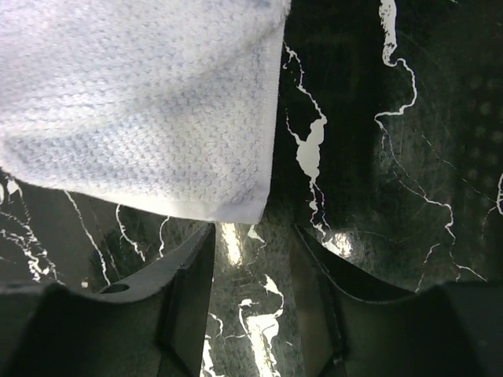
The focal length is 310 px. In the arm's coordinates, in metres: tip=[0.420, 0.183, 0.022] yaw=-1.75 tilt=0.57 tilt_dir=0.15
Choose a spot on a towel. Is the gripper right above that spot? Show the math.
Towel: pixel (138, 104)
Where the gripper would land: (253, 226)
Gap right in the picture ≈ -0.045 m
Gap up in the picture ≈ 0.060 m
Picture right, in the arm's axes = (cos(yaw), sin(yaw)) = (cos(-1.75), sin(-1.75)) = (-0.178, -0.984)
Picture up, in the arm's axes = (-sin(yaw), cos(yaw)) = (0.984, -0.178)
Move = gap right * picture right + gap up * picture up = -0.045 * (-0.178, -0.984) + 0.060 * (0.984, -0.178) = (0.067, 0.034) m
Target = tip + move = (0.420, 0.183) + (0.067, 0.034) = (0.487, 0.217) m
Length of the move = sqrt(0.067^2 + 0.034^2) = 0.075 m
Lined up (within 0.02 m)? 0.075 >= 0.02, so no
